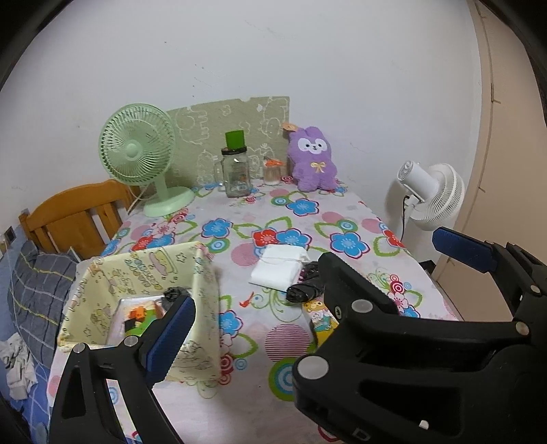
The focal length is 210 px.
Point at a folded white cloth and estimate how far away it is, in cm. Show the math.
Position in the image: (279, 269)
Endpoints: (260, 256), (299, 277)
Size in the image = sqrt((299 - 260)^2 + (277 - 256)^2) = 44 px
Actual size: about 7.4 cm
Distance = focal length * actual size / size in the image = 210 * 7.4 / 44 = 35.3 cm
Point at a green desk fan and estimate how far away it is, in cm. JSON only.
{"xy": [136, 150], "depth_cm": 37.5}
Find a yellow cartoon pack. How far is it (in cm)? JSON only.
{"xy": [321, 321], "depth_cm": 24.1}
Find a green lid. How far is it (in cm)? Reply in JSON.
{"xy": [235, 139], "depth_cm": 50.3}
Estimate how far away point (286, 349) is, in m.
0.238
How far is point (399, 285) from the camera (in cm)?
30.6
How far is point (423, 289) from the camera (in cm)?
29.2
